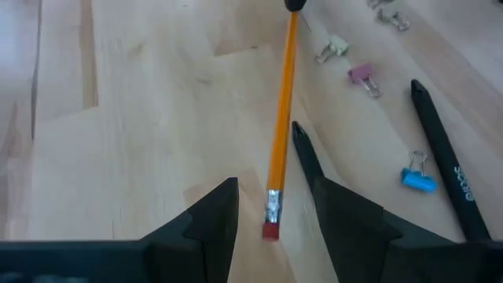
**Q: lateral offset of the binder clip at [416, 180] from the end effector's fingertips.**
Right: 78 mm.

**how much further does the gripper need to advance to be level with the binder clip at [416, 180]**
Approximately 26 mm.

